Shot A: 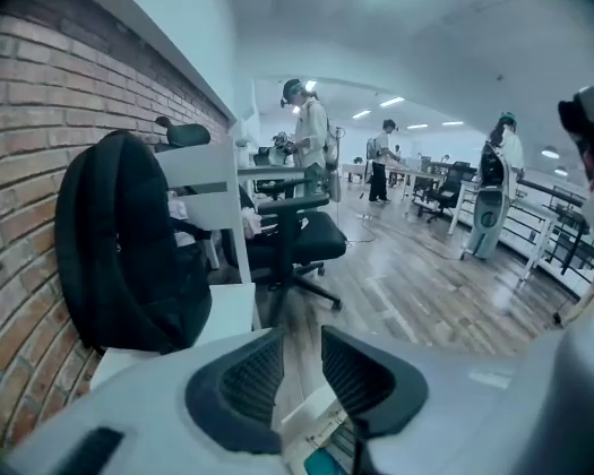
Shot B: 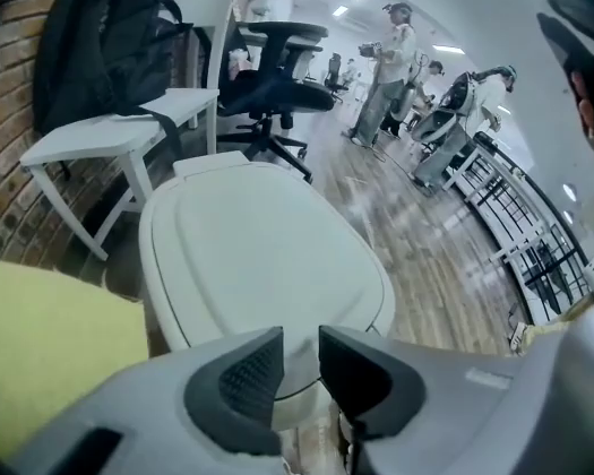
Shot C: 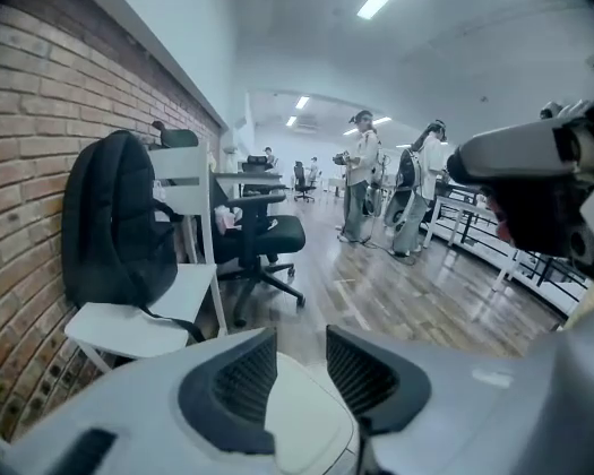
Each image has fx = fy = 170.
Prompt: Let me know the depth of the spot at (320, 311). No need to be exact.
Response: about 968 mm

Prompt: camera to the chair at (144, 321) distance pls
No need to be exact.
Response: about 304 mm

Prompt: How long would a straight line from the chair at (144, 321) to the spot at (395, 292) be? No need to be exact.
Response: about 1427 mm

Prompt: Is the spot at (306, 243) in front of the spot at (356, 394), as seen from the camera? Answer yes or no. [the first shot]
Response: no

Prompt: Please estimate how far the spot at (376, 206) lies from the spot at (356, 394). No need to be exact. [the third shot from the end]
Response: about 3318 mm

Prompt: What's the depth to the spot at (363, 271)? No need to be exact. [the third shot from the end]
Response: about 1244 mm

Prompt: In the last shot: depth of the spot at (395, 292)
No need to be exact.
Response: about 1160 mm

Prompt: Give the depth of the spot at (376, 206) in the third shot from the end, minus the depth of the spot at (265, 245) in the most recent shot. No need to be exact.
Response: 2220 mm

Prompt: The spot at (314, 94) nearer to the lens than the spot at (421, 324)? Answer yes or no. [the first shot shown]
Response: no

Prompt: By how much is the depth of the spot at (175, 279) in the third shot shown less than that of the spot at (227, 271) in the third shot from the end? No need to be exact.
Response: 800 mm

